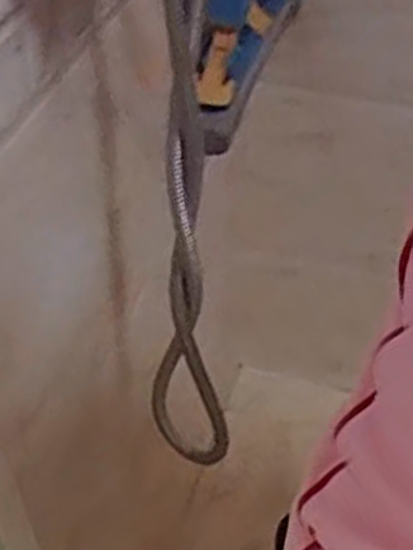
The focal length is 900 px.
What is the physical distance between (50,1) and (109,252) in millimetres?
259

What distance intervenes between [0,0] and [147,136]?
28.7cm

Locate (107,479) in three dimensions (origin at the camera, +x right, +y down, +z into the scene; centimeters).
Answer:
(-10.2, 21.2, 93.9)

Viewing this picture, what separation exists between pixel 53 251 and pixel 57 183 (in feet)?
0.167

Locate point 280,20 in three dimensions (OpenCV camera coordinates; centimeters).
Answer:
(8.6, -29.2, 103.2)

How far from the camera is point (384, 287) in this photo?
60.31 inches

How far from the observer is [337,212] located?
140.9 cm

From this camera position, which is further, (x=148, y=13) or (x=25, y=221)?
(x=148, y=13)

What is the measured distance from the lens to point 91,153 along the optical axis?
696mm

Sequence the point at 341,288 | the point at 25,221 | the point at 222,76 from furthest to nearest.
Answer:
the point at 341,288, the point at 222,76, the point at 25,221

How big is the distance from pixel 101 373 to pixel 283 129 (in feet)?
1.727

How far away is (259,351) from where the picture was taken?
4.914 feet

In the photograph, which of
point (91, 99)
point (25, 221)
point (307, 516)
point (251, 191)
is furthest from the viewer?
point (251, 191)

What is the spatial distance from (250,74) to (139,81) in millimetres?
222

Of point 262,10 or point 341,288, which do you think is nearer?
point 262,10

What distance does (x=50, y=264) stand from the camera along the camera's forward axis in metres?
0.659

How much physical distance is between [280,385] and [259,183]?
0.416 meters

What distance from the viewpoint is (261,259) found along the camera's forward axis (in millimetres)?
1387

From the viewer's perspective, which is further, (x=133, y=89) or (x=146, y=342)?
(x=146, y=342)

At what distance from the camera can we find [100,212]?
734 millimetres

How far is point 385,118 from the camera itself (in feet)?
4.417

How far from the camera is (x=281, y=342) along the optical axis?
151.0 centimetres

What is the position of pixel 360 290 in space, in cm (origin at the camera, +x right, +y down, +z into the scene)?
(26.5, 2.7, 152.6)
